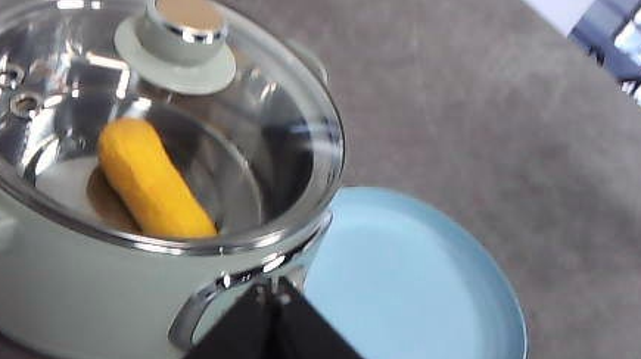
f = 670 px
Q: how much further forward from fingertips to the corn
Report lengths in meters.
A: 0.278
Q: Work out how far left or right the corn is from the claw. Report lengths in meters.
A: 0.078 left
